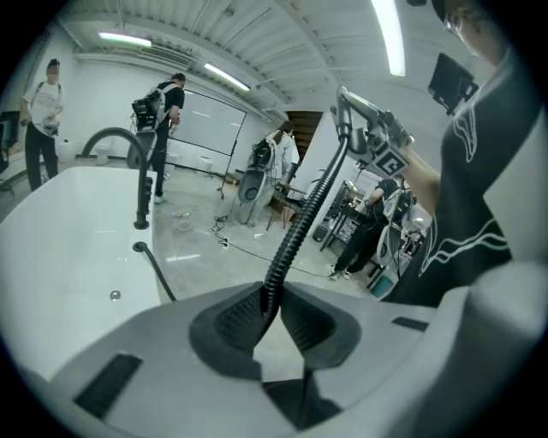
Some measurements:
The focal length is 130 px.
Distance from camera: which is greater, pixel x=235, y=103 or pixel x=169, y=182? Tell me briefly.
Ranking pixel x=235, y=103 and pixel x=169, y=182 by depth, the farther comes out as pixel x=235, y=103.
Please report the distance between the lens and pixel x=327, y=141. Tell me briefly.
The z-distance from the camera to pixel x=327, y=141 is 2.49 m.
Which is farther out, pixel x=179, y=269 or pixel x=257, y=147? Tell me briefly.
Between pixel x=179, y=269 and pixel x=257, y=147, the object deeper in the scene is pixel x=257, y=147.
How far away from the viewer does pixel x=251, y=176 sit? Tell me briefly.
Pixel x=251, y=176 is at a depth of 1.49 m.
